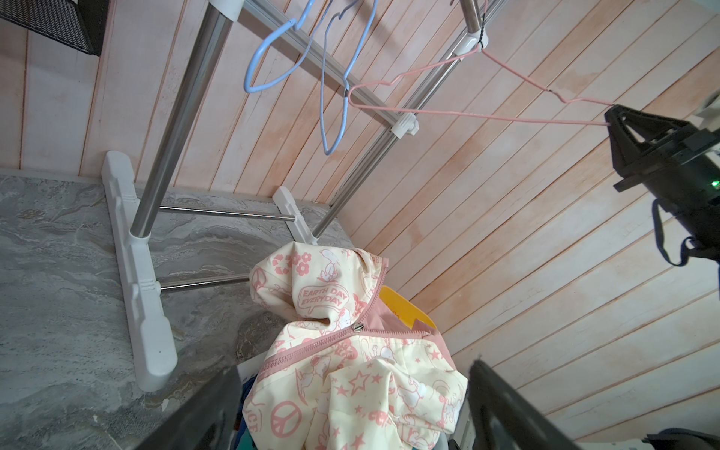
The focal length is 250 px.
Q1. Next: the spot at (x=464, y=247) or the spot at (x=359, y=302), which is closer to the camera?
A1. the spot at (x=359, y=302)

Q2. Next: the spot at (x=617, y=286) or the spot at (x=105, y=338), which is closer to the camera?
A2. the spot at (x=105, y=338)

Q3. Next: the spot at (x=591, y=39) or the spot at (x=83, y=290), which is closer to the camera?
A3. the spot at (x=83, y=290)

Q4. what depth is the spot at (x=370, y=381) at
No need to be exact.
A4. 10 inches

Q5. The spot at (x=370, y=381) to the spot at (x=83, y=290), how far? No need to be exact.
A5. 15 inches

